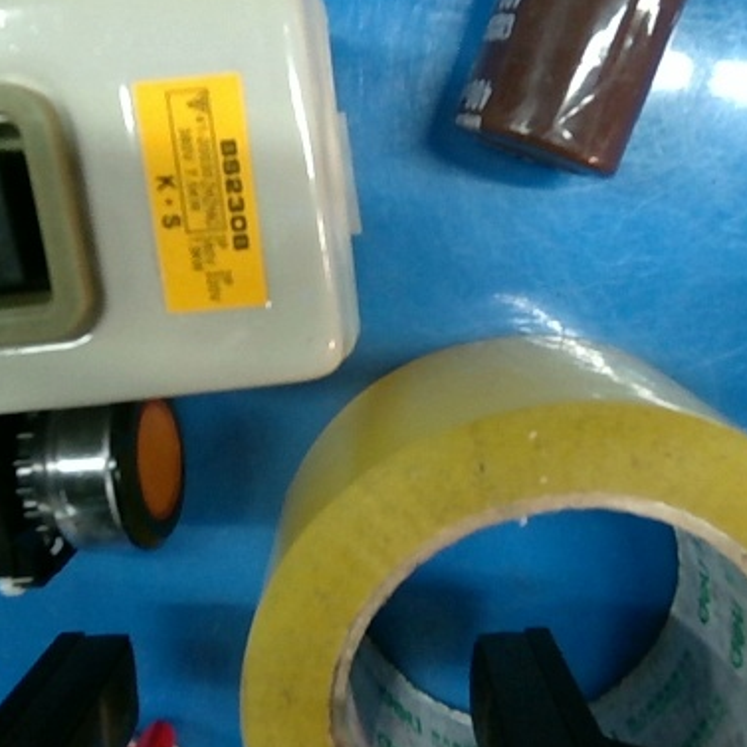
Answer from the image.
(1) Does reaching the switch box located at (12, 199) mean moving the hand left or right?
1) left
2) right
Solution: 1
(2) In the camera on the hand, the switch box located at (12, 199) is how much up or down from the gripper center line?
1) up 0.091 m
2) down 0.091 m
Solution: 1
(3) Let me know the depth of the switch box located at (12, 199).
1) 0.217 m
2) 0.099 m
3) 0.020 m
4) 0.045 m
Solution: 2
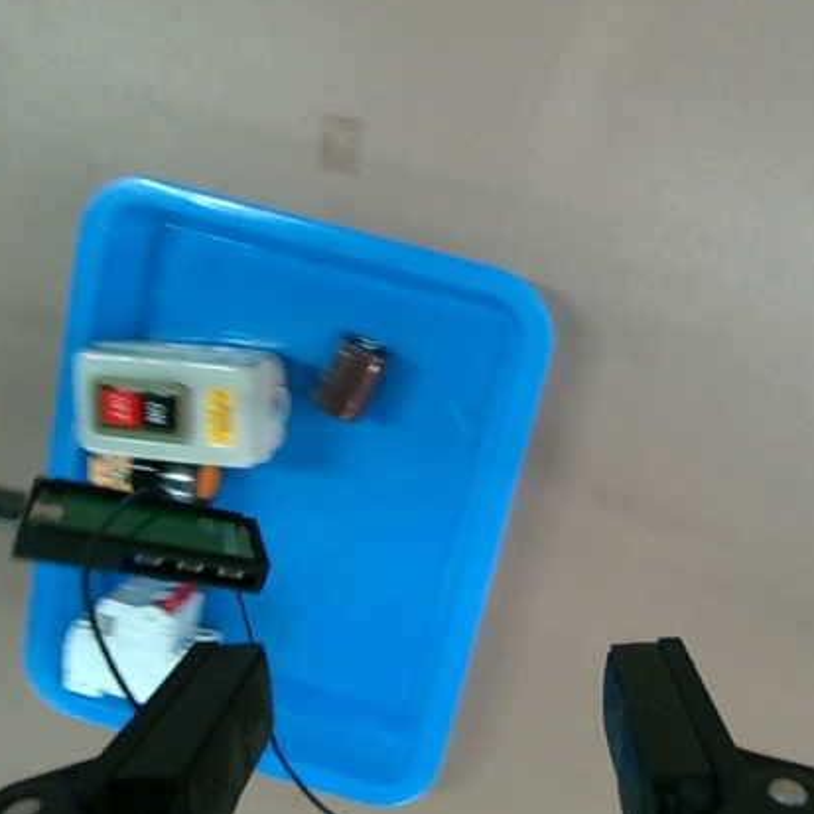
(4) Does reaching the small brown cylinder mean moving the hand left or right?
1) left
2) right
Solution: 1
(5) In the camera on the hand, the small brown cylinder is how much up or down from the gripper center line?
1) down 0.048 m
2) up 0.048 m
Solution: 2
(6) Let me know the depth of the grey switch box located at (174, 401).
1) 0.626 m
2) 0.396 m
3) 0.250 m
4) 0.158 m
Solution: 2
